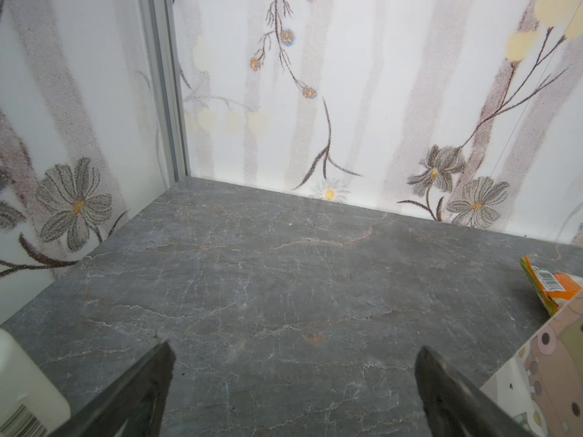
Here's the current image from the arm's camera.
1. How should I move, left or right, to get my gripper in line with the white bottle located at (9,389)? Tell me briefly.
My answer: left.
